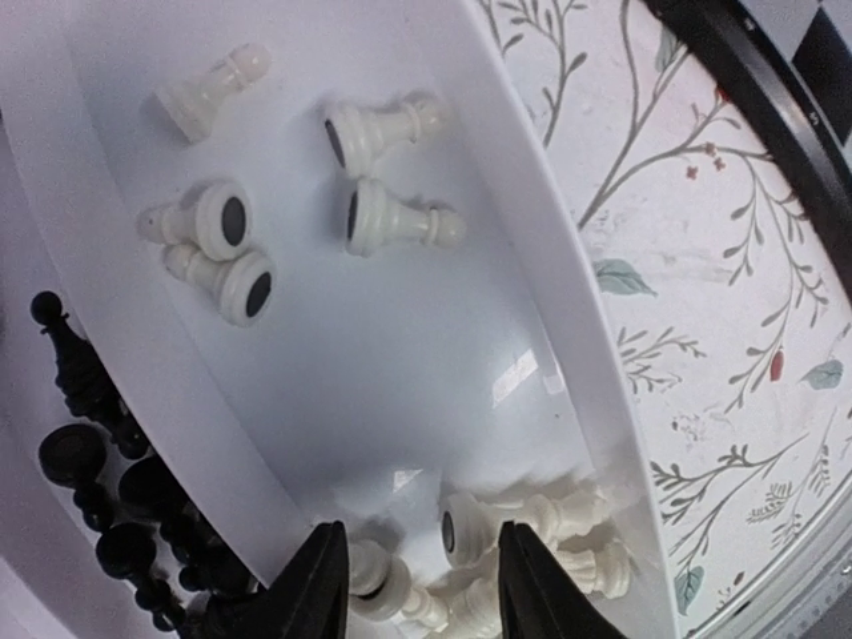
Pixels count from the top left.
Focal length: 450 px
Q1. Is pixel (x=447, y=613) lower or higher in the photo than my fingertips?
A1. lower

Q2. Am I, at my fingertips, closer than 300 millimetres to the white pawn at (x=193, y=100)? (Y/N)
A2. Y

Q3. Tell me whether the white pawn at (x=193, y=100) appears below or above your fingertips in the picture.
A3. above

